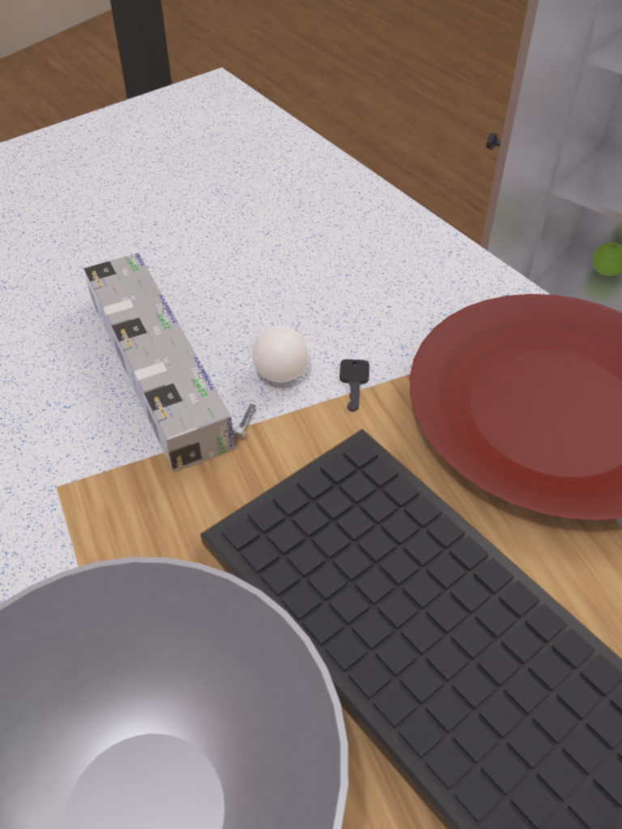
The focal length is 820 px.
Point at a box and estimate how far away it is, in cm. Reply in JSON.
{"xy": [159, 363], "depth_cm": 55.0}
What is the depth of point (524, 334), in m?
0.608
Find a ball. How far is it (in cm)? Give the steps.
Pixel: (280, 354)
Endpoints: (260, 334), (300, 374)
Size in pixels = √((300 - 260)² + (374 - 334)²) = 57 px
Physical size ≈ 3.9 cm
Distance from the camera = focal length × physical size / size in pixels = 820 × 3.9 / 57 = 56.1 cm
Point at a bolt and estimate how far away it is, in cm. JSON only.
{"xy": [241, 429], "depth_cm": 54.8}
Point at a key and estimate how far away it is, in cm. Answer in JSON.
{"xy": [354, 377], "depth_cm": 58.6}
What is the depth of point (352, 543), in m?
0.482
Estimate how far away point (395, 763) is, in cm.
40.5
